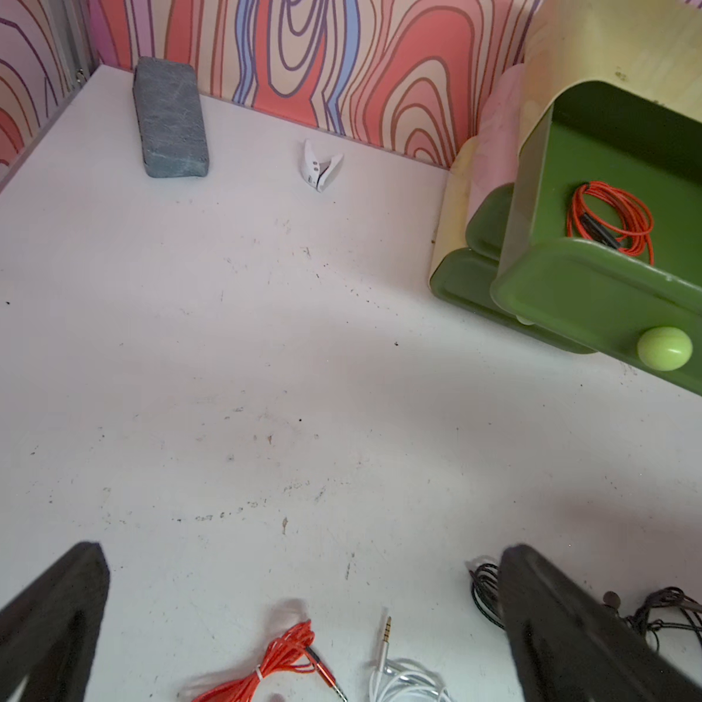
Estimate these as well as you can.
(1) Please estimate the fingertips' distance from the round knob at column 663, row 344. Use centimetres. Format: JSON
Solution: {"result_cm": 23.8}
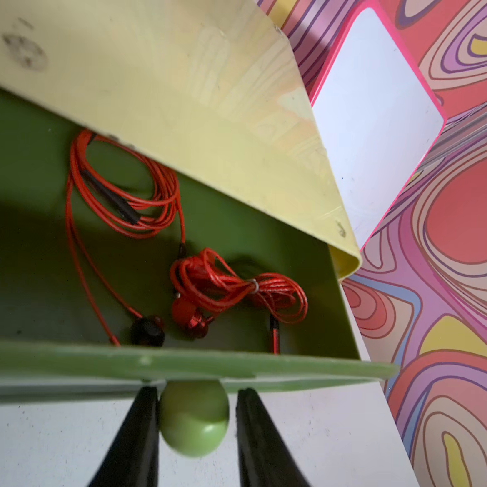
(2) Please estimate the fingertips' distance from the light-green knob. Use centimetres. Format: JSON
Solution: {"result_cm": 1.5}
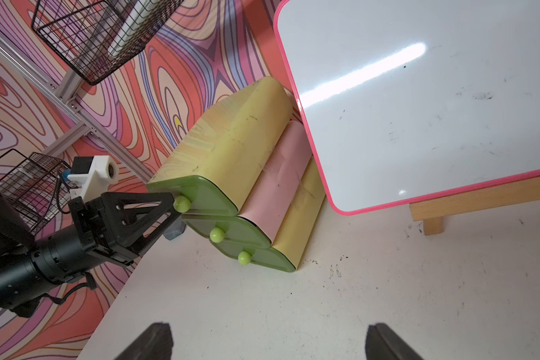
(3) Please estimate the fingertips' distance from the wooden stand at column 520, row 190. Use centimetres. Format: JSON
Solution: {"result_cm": 29.7}
